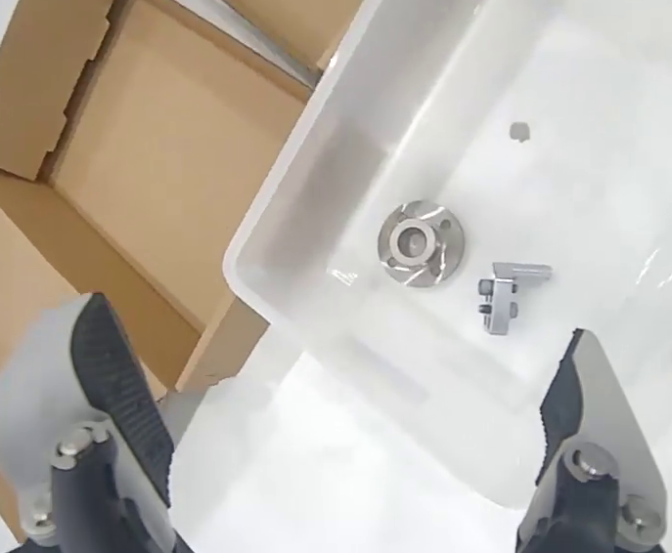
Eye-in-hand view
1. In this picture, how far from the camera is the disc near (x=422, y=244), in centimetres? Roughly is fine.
30 cm.
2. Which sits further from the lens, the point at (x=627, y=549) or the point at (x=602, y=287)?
The point at (x=602, y=287).
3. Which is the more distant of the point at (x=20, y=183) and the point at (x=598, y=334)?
The point at (x=20, y=183).
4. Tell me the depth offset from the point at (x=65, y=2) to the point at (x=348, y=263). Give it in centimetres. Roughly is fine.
-7 cm.
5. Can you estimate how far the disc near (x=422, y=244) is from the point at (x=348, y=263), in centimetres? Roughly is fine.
5 cm.
